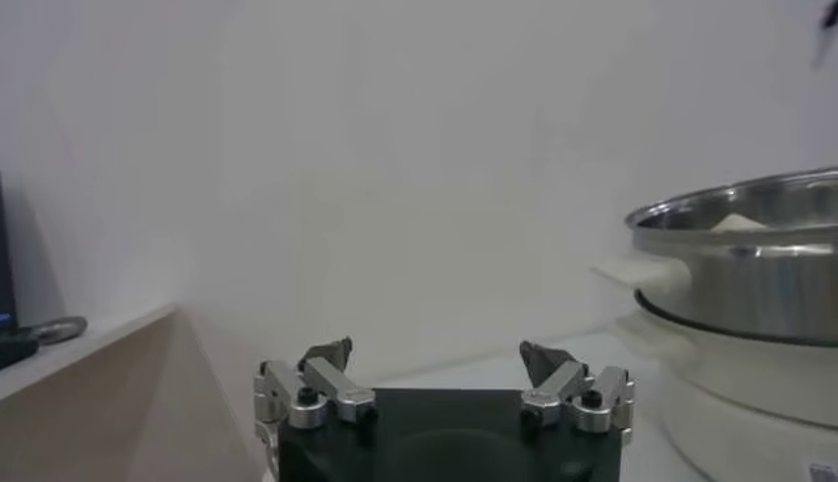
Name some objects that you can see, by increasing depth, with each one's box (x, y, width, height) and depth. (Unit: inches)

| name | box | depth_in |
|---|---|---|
| stainless steel steamer pot | [601, 168, 237, 179] | 10.8 |
| white electric cooker | [596, 168, 242, 314] | 11.4 |
| black electronic device | [0, 178, 18, 156] | 25.1 |

